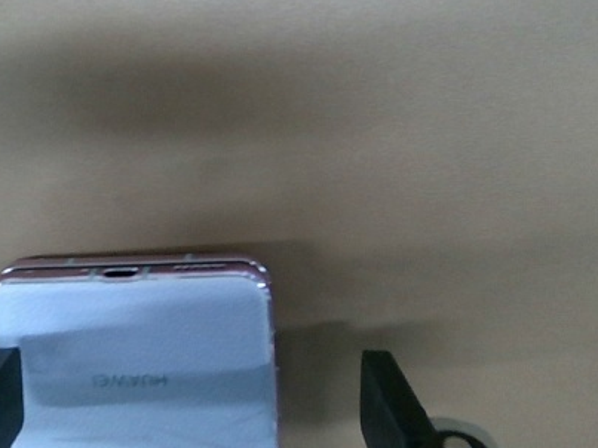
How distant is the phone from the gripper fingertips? ~2.4cm
